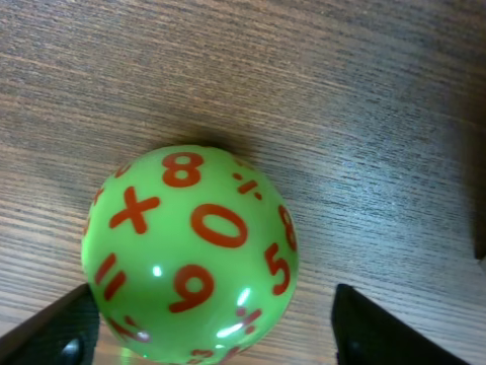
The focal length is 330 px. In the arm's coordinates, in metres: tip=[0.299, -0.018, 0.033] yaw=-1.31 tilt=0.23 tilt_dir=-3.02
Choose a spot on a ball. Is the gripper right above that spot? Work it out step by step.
Ball: at (189, 254)
Spot straight below the gripper: (215, 300)
Offset right in the image ≈ -0.006 m
Offset up in the image ≈ 0.024 m
Image right, in the arm's axes = (cos(yaw), sin(yaw)) = (cos(-1.31), sin(-1.31)) = (0.258, -0.966)
Image up, in the arm's axes = (-sin(yaw), cos(yaw)) = (0.966, 0.258)
Move = offset right × image right + offset up × image up = -0.006 × (0.258, -0.966) + 0.024 × (0.966, 0.258) = (0.022, 0.012) m
Target = tip + move = (0.299, -0.018) + (0.022, 0.012) = (0.321, -0.006) m
Distance to move = √(0.022² + 0.012²) = 0.025 m
Lined up (within 0.02 m)? 0.025 ≥ 0.02, so no
